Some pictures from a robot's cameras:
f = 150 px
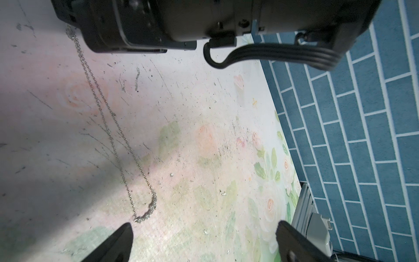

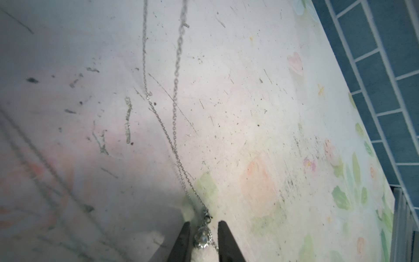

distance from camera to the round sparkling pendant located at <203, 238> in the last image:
3.8in.
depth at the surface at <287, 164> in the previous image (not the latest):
16.9in.
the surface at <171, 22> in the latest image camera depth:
4.4in.
